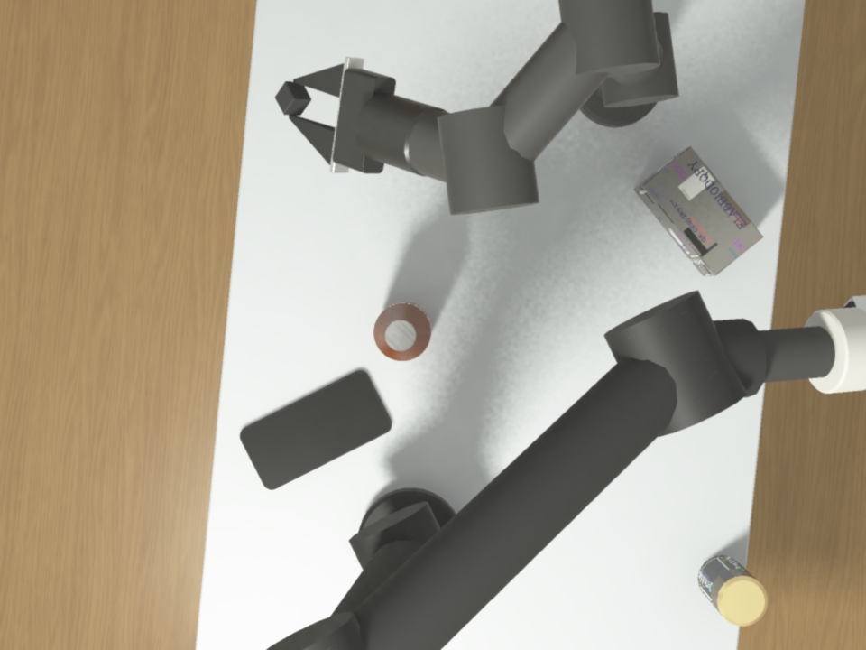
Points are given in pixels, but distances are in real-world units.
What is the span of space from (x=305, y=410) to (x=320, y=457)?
55 millimetres

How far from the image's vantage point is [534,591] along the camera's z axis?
1823 millimetres

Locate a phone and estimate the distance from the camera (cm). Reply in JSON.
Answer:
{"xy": [316, 430], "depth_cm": 180.9}

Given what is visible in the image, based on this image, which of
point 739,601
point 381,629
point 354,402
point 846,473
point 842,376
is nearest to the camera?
point 381,629

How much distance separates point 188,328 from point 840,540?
42.03 inches

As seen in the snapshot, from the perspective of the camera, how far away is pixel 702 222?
172.8 cm

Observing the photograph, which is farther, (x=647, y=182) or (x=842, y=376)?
(x=647, y=182)

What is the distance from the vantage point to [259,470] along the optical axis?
71.28 inches

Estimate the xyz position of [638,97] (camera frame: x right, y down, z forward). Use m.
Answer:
(0.201, -0.222, 1.578)

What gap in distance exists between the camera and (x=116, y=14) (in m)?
2.493

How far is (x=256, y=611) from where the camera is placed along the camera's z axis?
1824 mm

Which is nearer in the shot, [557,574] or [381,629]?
[381,629]

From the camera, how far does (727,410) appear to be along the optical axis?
1.816 m

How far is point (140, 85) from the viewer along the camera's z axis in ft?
8.191

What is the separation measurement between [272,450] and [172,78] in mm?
891

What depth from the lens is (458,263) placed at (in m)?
1.812

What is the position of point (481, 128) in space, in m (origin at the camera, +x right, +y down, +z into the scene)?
(0.039, -0.160, 1.316)

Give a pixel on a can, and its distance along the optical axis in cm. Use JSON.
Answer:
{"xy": [732, 590], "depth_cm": 168.8}

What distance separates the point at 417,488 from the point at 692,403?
0.518 m
